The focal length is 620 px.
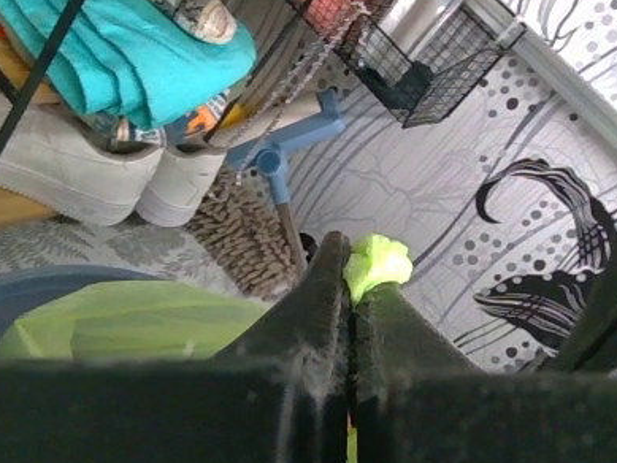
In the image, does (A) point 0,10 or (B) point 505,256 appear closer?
(A) point 0,10

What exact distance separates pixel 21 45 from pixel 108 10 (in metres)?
0.07

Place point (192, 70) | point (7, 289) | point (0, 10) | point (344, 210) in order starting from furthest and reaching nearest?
1. point (344, 210)
2. point (192, 70)
3. point (0, 10)
4. point (7, 289)

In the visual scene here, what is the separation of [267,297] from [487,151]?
0.35 meters

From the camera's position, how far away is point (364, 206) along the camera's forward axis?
3.010ft

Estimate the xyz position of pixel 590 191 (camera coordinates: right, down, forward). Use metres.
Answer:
(0.349, -0.050, 0.730)

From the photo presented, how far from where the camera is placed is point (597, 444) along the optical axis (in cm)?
3.2

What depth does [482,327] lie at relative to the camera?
33.51 inches

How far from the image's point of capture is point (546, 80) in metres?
0.71

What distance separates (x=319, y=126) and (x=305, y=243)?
7.95 inches

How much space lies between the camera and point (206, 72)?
579mm

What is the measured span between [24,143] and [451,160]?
0.52 metres

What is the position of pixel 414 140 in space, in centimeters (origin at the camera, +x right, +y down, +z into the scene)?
(15.0, -12.8, 84.9)

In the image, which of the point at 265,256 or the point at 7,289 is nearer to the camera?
the point at 7,289

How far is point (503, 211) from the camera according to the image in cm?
79.9

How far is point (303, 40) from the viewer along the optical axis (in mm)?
923

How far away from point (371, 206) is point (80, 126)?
431 mm

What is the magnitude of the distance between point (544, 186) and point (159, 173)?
472 millimetres

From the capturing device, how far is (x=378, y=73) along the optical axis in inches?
27.10

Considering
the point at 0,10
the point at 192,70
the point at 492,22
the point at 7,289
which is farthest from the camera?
the point at 492,22

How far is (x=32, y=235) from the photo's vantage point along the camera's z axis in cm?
68.5

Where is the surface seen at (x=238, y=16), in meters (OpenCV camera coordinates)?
(-0.109, -0.340, 0.962)

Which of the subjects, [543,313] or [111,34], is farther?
[543,313]
